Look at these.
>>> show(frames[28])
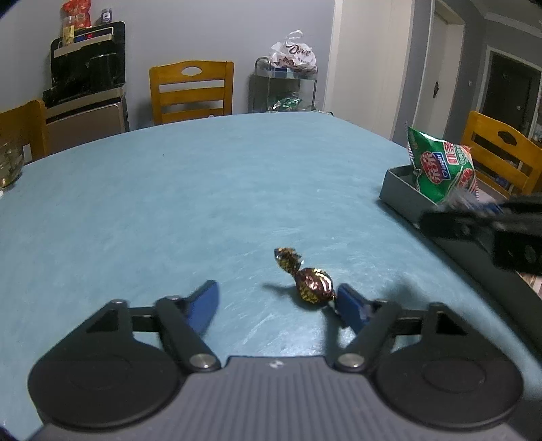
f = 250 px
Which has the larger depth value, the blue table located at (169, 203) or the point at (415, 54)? The point at (415, 54)
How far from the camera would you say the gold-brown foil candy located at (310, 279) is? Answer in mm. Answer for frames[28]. 157 mm
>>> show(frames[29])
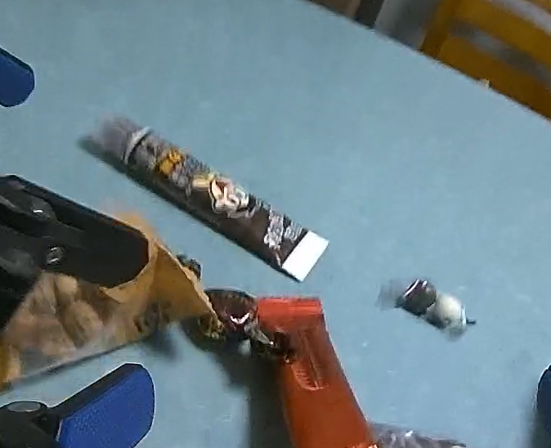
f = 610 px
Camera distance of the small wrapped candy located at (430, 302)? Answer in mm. 285 mm
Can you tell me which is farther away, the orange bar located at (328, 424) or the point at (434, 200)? The point at (434, 200)
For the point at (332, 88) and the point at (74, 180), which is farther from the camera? The point at (332, 88)
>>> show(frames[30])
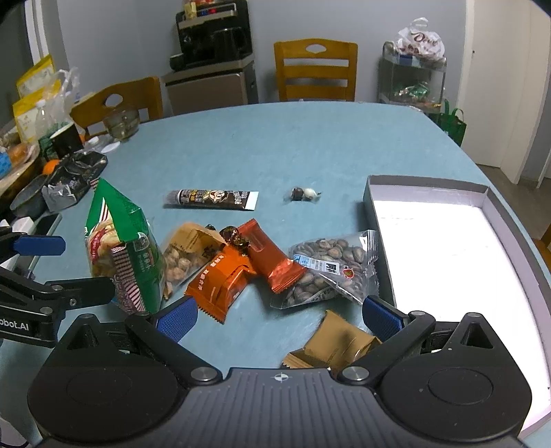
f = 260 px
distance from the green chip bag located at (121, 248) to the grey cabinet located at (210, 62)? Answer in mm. 1243 mm
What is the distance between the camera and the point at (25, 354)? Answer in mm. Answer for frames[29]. 192 mm
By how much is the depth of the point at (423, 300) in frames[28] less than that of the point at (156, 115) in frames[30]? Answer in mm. 491 mm
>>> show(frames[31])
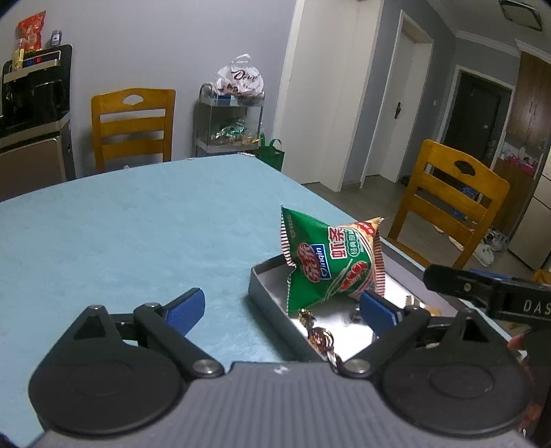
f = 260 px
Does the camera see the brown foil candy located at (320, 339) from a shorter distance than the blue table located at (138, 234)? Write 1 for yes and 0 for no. 1
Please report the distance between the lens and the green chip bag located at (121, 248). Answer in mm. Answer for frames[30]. 152 mm
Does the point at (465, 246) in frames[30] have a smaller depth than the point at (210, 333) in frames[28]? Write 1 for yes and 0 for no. 0
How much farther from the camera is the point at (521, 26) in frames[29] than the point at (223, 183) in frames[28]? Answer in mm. 917 mm
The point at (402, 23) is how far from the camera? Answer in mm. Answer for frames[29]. 1458 mm
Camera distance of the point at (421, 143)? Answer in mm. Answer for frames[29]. 450 mm
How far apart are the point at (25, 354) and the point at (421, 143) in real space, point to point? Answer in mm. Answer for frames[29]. 340 mm
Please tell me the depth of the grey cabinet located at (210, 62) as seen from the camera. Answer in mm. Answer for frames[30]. 1014 mm
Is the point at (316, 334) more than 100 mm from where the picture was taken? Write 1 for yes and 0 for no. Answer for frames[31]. 1
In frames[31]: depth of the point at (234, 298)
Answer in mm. 262 mm
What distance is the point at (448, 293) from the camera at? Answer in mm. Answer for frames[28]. 171 mm
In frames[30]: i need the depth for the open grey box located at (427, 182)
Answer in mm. 287 mm
